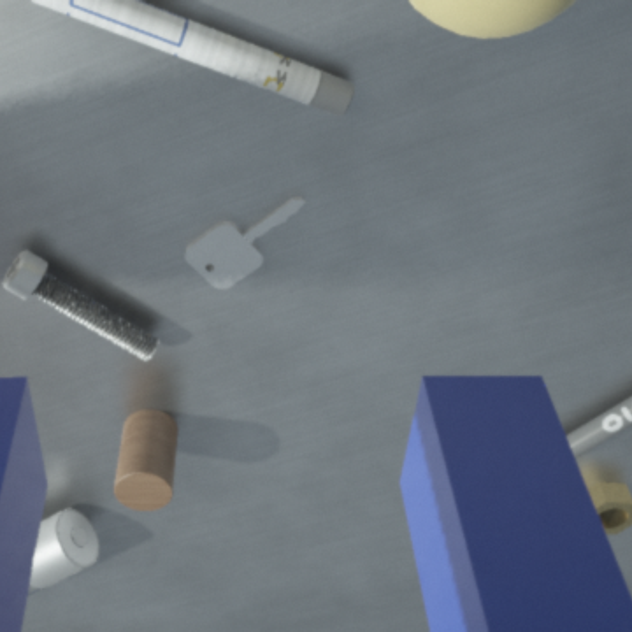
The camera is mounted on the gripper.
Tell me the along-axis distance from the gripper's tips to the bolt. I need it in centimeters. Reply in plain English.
About 22.5 cm.
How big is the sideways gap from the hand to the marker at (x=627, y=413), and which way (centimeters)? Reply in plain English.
Probably 19.2 cm right.
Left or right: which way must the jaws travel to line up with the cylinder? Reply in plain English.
Left, as far as I can tell.
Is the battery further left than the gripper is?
Yes.
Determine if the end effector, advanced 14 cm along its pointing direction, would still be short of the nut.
Yes.
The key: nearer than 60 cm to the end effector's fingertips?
Yes.
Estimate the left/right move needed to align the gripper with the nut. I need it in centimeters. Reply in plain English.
For the nut: 20.0 cm right.
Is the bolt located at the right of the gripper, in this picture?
No.
